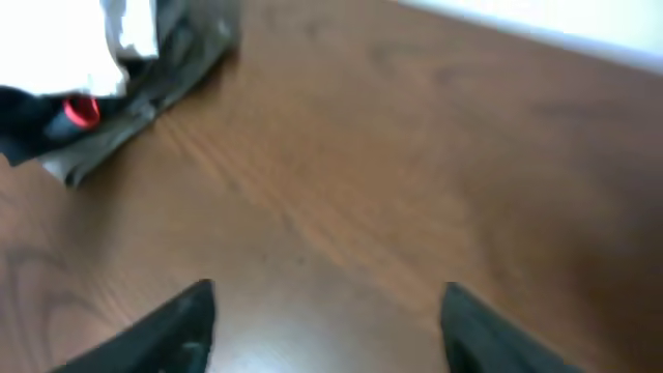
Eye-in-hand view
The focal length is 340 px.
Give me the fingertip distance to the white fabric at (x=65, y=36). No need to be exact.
15 in

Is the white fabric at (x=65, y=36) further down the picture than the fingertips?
no

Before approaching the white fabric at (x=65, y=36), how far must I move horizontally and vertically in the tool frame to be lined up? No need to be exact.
left by 10 in and up by 3 in

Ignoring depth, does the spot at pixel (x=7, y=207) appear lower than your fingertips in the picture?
no

